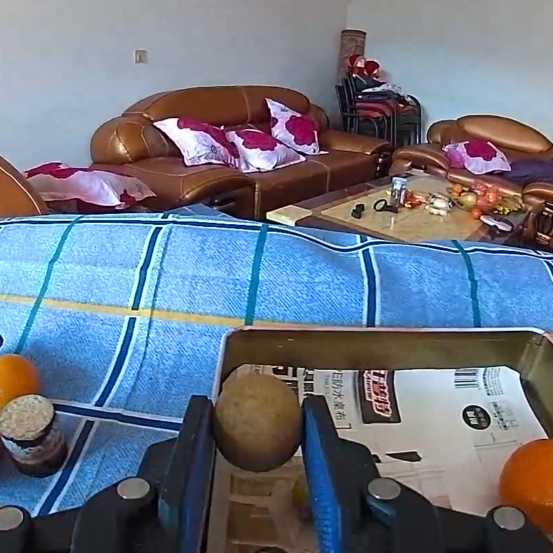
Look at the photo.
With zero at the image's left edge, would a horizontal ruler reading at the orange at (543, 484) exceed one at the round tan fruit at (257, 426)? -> yes
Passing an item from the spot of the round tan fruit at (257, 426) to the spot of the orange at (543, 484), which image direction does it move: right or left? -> right
